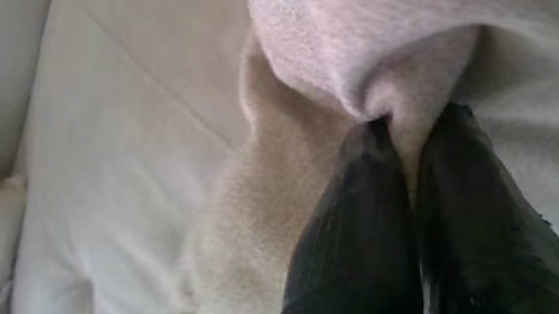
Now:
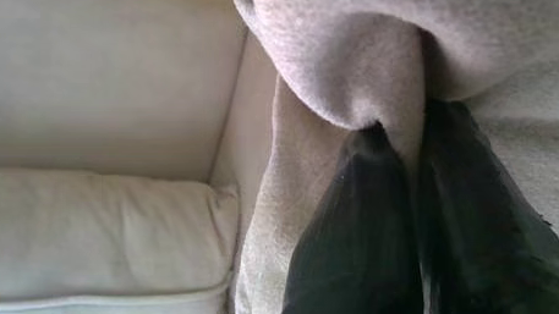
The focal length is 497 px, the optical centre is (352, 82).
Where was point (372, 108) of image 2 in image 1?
moved
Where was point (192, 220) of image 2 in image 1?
out of view
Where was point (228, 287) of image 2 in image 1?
[1, 302]
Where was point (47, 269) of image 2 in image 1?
out of view
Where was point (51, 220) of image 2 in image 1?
out of view
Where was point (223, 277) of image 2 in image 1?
out of view
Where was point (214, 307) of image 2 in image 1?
out of view
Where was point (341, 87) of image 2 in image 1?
moved
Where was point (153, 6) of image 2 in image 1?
out of view
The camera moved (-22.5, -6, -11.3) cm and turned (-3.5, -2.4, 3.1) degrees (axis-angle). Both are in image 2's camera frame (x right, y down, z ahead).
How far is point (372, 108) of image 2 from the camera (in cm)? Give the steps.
Match in image 1: it moved, so can't triangulate
Depth ≈ 7.3 cm
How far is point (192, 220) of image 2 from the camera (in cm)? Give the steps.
Match in image 1: out of view, so can't triangulate
Depth ≈ 76.3 cm
